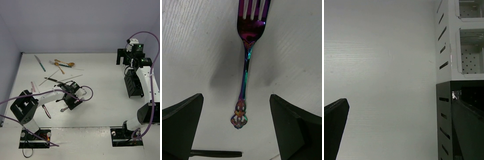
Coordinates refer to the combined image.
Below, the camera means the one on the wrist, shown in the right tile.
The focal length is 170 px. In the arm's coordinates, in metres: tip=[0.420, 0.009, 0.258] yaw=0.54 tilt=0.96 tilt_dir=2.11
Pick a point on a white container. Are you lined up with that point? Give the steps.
White container: at (481, 26)
Going straight down, the gripper lands at: (400, 98)
Error right in the image ≈ 0.134 m
Error up in the image ≈ 0.117 m
Image right, in the arm's axes = (cos(yaw), sin(yaw)) = (cos(0.54), sin(0.54)) = (0.858, 0.514)
Image up, in the arm's axes = (-sin(yaw), cos(yaw)) = (-0.514, 0.858)
Move = error right × image right + error up × image up = 0.134 × (0.858, 0.514) + 0.117 × (-0.514, 0.858) = (0.055, 0.169) m
New position = tip + move = (0.420, 0.009) + (0.055, 0.169) = (0.475, 0.178) m
Length of the move = √(0.055² + 0.169²) = 0.178 m
Lined up (within 0.02 m)? 0.178 ≥ 0.02, so no
